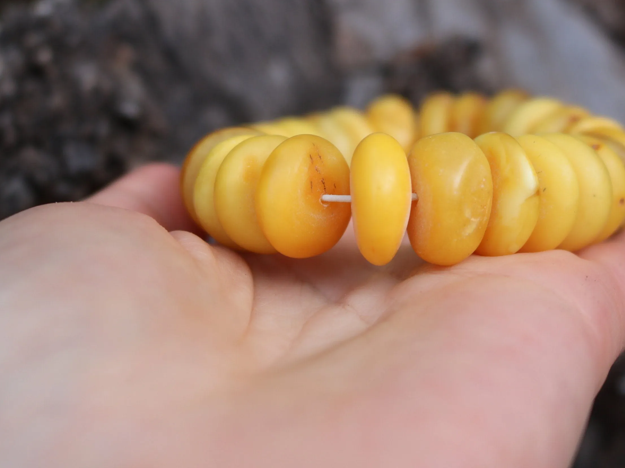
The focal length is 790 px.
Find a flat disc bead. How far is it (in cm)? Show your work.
Pixel: (379, 197)
Opposite edges: (379, 133), (379, 265)
Size in pixels = 265 - 133 = 132 px
Actual size ≈ 1.9 cm
Depth = focal length × actual size / size in pixels = 790 × 1.9 / 132 = 11.4 cm
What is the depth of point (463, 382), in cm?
9.3
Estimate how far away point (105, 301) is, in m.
0.10
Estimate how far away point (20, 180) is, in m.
0.17
